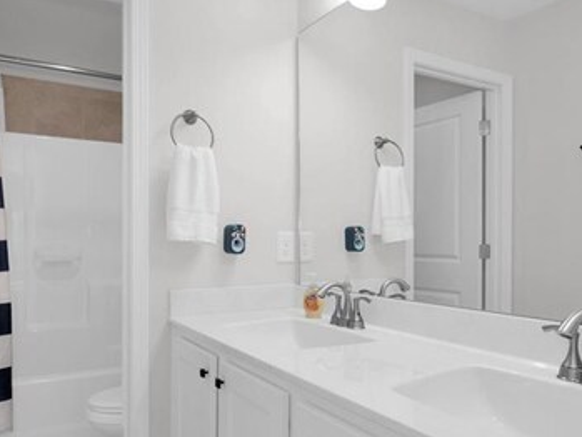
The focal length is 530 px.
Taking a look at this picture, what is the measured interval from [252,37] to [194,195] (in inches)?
28.4

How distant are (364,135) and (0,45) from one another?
220cm

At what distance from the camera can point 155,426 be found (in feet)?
6.21

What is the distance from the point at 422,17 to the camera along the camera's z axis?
1657mm

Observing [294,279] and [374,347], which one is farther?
[294,279]

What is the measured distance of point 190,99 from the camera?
1992mm

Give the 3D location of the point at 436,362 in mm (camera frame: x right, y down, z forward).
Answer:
(353, 351, 1261)

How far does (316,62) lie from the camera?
214 cm

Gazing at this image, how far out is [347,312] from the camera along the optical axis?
177 cm

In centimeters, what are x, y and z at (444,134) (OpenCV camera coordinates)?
(47, -25, 160)

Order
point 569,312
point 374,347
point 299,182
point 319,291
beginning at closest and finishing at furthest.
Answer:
point 569,312 → point 374,347 → point 319,291 → point 299,182

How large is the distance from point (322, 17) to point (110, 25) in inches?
48.0

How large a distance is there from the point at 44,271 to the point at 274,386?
2196mm

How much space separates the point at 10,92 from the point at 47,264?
101 cm

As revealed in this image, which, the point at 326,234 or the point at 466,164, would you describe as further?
the point at 326,234

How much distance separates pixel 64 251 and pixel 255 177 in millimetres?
1509

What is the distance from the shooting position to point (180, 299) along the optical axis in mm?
1928

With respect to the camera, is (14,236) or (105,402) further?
(14,236)

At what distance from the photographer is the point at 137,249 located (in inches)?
73.5

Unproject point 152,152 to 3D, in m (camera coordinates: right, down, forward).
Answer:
(-0.49, -0.23, 1.91)

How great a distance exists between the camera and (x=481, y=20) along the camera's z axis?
1.46 m

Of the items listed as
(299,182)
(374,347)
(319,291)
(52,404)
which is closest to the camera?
(374,347)

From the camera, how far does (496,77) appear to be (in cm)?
141
